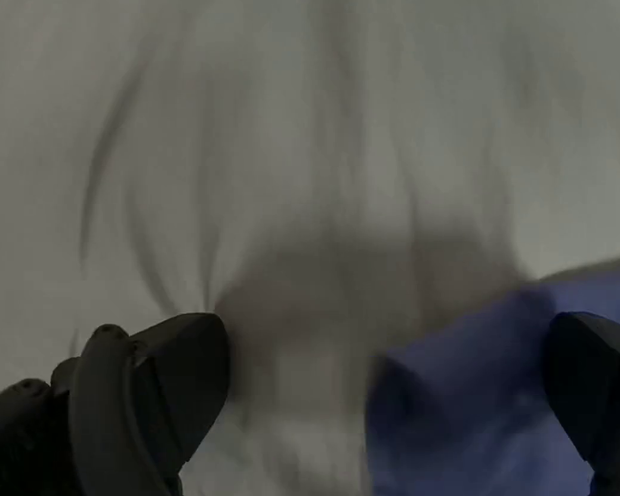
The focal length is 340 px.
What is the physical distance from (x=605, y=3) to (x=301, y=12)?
16.6 centimetres

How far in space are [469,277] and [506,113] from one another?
5.8 cm

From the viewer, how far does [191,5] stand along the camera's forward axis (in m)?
0.112

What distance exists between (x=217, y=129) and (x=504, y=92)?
0.098 metres

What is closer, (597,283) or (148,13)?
(597,283)

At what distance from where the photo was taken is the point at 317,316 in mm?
94

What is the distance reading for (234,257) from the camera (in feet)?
0.307

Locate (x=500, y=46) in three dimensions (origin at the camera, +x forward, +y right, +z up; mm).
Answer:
(97, 70, 74)

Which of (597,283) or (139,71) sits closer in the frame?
(597,283)

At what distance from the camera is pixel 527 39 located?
9.6 centimetres

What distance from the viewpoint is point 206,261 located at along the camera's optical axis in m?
0.094

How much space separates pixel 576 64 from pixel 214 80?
143 millimetres

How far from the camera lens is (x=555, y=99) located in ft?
0.300

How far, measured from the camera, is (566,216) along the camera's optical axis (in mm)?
85

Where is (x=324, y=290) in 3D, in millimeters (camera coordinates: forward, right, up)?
(93, 4, -12)

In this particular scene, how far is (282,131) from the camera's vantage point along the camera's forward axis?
9.9 centimetres

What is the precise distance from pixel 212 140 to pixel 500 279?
9.5 cm

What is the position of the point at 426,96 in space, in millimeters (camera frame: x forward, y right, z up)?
(96, 37, 48)

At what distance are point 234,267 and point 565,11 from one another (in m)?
0.178

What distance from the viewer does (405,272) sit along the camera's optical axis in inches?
3.55

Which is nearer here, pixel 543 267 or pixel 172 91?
pixel 543 267
